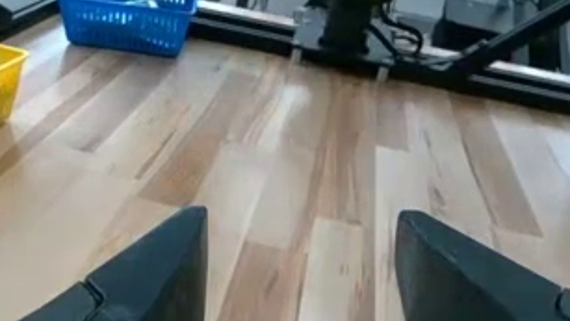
Please tell me the depth of pixel (192, 95) as seen from the camera. (in cm) Around 61.0 centimeters
Tell me if pixel (264, 312) is beyond 20 centimeters from the camera. (yes/no) Yes
Compute the depth of pixel (143, 60) in camera coordinates. (in cm) Around 67.2 centimeters
Pixel (13, 269) is it farther from camera than pixel (557, 23)? (yes/no) No
Find the distance between pixel (526, 23) and the camera. (in cm) Around 72.8 centimeters
At what distance from the camera does pixel (316, 212) appear, in cm? Around 45.6 centimeters
